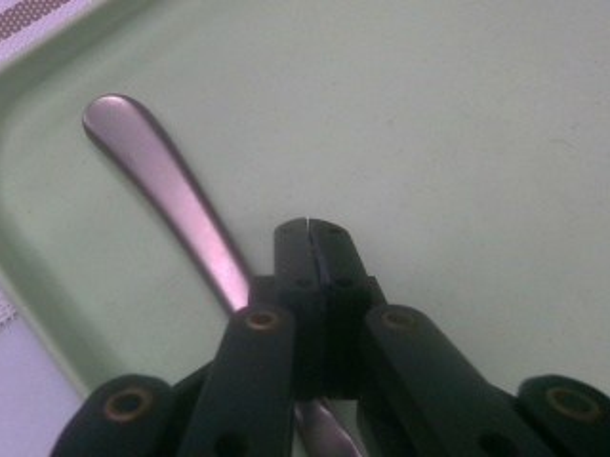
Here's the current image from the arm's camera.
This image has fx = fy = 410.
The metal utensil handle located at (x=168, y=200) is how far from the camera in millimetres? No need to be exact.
111 millimetres
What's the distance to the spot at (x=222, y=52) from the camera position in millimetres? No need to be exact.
129 millimetres
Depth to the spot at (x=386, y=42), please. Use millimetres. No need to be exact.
136 millimetres
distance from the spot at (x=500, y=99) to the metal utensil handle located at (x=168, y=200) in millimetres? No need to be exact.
106 millimetres
